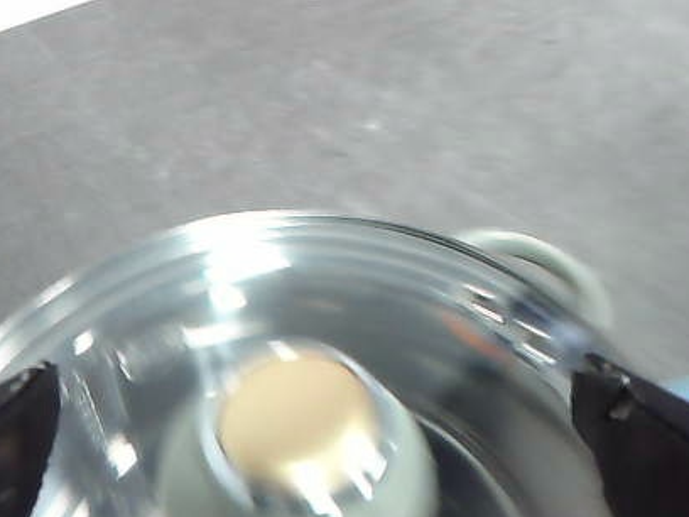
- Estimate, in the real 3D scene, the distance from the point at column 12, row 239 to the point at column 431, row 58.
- 13.5 inches
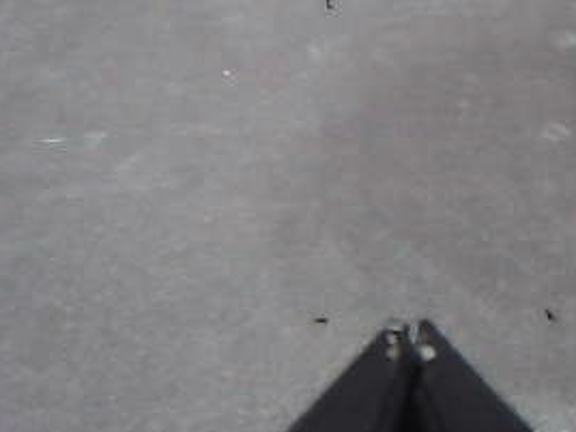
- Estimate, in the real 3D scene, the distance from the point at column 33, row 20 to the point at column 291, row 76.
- 6.4 inches
